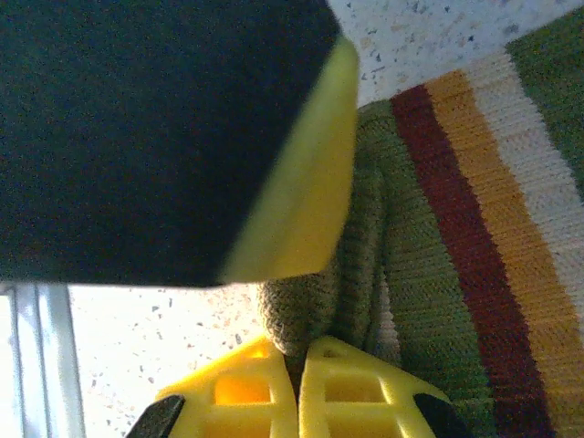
**Work out how far the spot at pixel (437,172) is from the camera's viewpoint. (Unit: cm)**
9.0 cm.

**what is distance of the spot at pixel (424,95) to the camera
(Unit: cm)**
9.4 cm.

**Between the spot at pixel (373,195) and the spot at pixel (560,144), what's the distance, in cm?**
4.2 cm.

**How far back from the lens is the spot at pixel (373,195), in cm?**
9.0 cm.

**Give me the depth of the spot at pixel (360,285). (Unit: cm)**
8.9 cm.

**Please estimate how far the spot at pixel (537,42) lies from the spot at pixel (360,285). (Unit: cm)**
7.0 cm.

